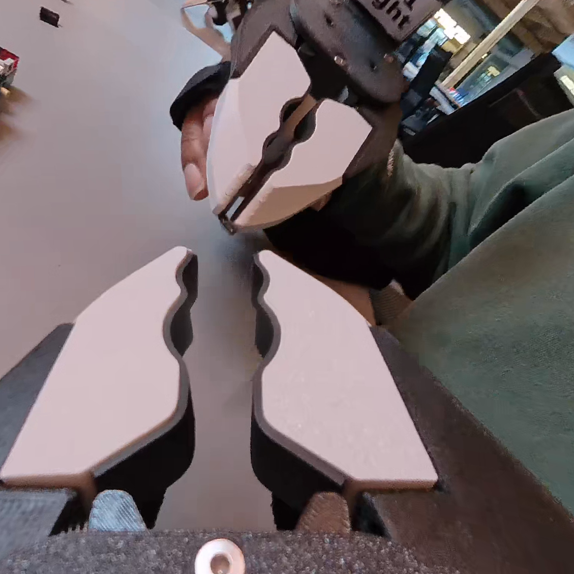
The distance between the lens and pixel <537, 190> is 33 cm.
The scene depth at pixel <310, 306> is 10 cm.
Of pixel <516, 358> and pixel <234, 292>, the one farther from the camera is pixel <234, 292>.
